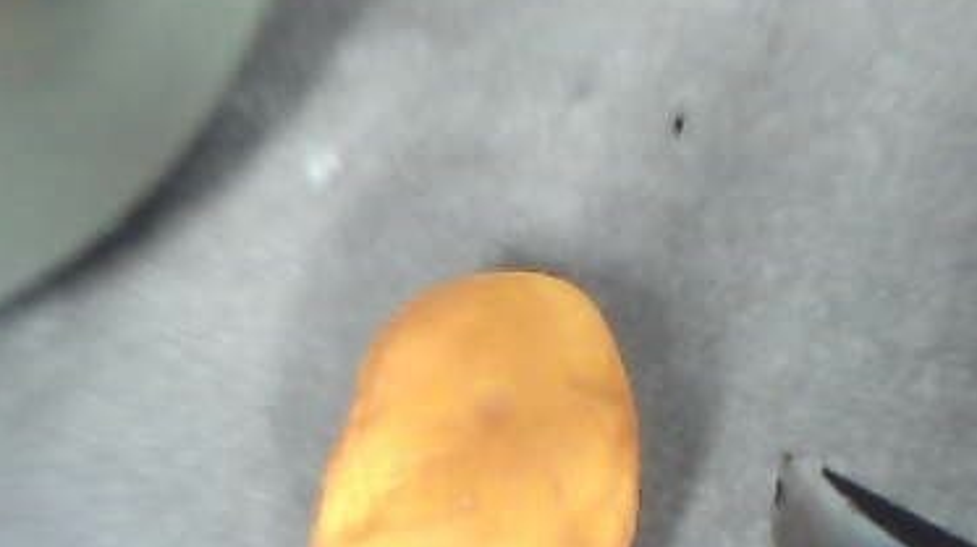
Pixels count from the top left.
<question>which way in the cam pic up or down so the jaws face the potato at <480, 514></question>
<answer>down</answer>
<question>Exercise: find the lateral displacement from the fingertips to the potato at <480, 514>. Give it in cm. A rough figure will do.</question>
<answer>right: 2</answer>
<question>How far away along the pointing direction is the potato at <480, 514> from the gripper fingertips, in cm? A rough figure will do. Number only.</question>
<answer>6</answer>
